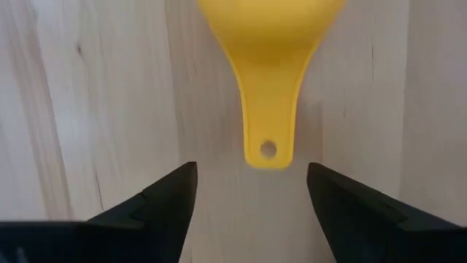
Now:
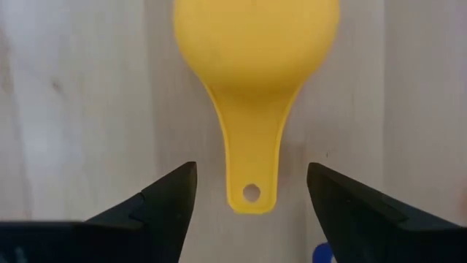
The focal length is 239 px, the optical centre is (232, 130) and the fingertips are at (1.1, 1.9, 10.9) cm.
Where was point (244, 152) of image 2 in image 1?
[262, 110]
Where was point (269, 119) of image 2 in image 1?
[286, 77]
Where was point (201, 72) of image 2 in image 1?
[217, 26]
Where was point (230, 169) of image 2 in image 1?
[249, 128]
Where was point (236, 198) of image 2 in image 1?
[253, 154]
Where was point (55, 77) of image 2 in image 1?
[80, 41]
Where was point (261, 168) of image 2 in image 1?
[278, 125]
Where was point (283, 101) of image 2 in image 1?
[300, 57]
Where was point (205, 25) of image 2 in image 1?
out of view
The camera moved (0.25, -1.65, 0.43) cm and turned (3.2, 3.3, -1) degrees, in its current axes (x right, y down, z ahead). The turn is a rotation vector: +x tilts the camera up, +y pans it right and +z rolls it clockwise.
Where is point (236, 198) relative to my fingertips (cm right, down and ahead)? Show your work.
Match in image 1: (253, 154)
Lens distortion: small
Without the rotation = (253, 154) rotated by (-3.2, -3.3, 1) degrees = (239, 168)
Shift in y = 168 − 198 = -30 px
Pixels from centre = 168 − 130 = 38 px
Depth = (focal length × move down − pixels from centre × move ahead) / shift = (239 × (-1.65) − 38 × 0.43) / (-30) = (-394.35 − 16.34) / (-30) = -410.69 / (-30) = 13.7 cm
Right of the camera = (x − centre x) × depth / focal length = (236 − 232) × 13.7 / 239 = 0.2 cm
Down from the camera = (y − centre y) × depth / focal length = (198 − 130) × 13.7 / 239 = 3.9 cm
Offset = (right, down, depth) − fingertips = (0.2, 3.9, 13.7) − (1.1, 1.9, 10.9) = (-0.9, 2.0, 2.8) cm
Between the fingers? no
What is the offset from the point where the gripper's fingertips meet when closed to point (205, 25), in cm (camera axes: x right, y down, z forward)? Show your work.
Match in image 1: out of view, so can't triangulate
Estimated depth ≈ 9.4 cm
Right of the camera = (x − centre x) × depth / focal length = (205 − 232) × 9.4 / 239 = -1.1 cm
Down from the camera = (y − centre y) × depth / focal length = (25 − 130) × 9.4 / 239 = -4.1 cm
Offset = (right, down, depth) − fingertips = (-1.1, -4.1, 9.4) − (1.1, 1.9, 10.9) = (-2.2, -6.0, -1.5) cm
Between the fingers? no
